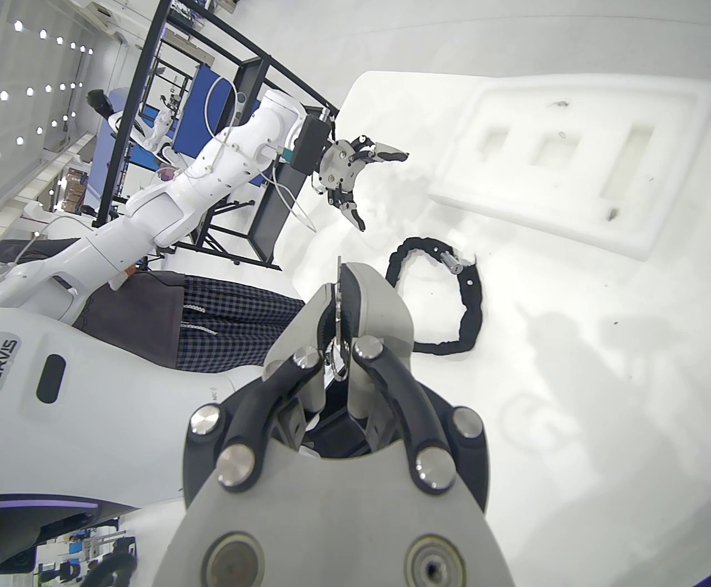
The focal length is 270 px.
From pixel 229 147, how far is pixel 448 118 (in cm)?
40.8

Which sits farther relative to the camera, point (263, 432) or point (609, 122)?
point (609, 122)

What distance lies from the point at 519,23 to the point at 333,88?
1299 millimetres

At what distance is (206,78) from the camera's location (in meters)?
1.678

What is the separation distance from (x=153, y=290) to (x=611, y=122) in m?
1.083

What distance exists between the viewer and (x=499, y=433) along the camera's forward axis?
0.365 metres

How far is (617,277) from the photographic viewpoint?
30.3cm

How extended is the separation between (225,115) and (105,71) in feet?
19.286

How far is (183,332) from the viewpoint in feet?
2.630

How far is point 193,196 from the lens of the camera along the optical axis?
18.55 inches

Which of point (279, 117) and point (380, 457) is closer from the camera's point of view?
point (380, 457)

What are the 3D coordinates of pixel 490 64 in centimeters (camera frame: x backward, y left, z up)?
(-114.5, -64.8, 99.3)

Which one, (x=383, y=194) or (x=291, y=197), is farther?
(x=291, y=197)

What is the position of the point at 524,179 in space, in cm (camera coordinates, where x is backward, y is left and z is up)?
(-36.8, -25.0, 14.7)

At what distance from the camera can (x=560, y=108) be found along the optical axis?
1.126 feet

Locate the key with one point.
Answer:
[338,266]

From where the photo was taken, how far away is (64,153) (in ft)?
13.625

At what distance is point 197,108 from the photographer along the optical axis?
1.722 m
